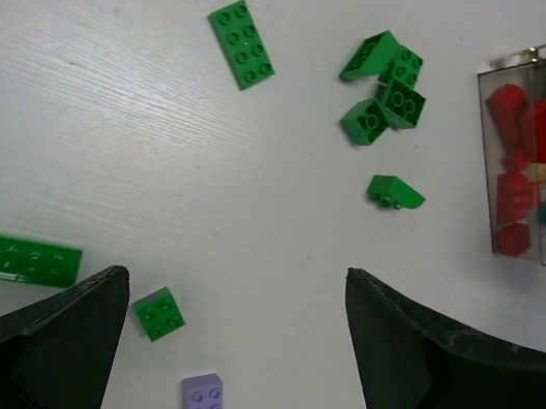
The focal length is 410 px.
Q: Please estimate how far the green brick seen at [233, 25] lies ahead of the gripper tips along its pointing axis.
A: 25 cm
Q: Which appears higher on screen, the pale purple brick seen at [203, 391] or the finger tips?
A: the finger tips
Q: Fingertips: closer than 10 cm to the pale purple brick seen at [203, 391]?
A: no
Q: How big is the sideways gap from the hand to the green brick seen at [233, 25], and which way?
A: 1 cm left
